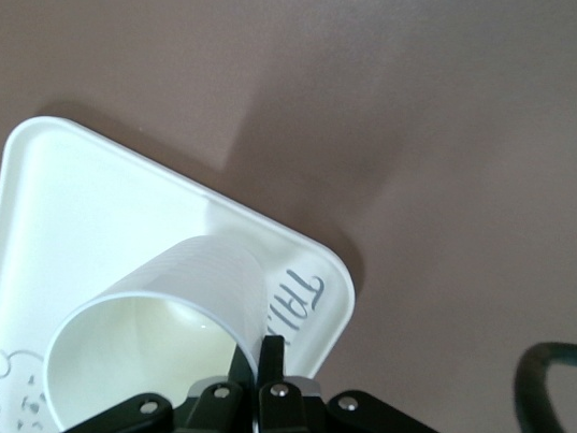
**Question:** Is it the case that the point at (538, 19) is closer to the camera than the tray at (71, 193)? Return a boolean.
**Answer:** true

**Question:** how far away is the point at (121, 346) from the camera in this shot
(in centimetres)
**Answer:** Its depth is about 20 centimetres.

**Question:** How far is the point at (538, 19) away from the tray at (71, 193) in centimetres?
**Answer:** They're about 26 centimetres apart.

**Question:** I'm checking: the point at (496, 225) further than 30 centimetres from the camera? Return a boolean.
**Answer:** false

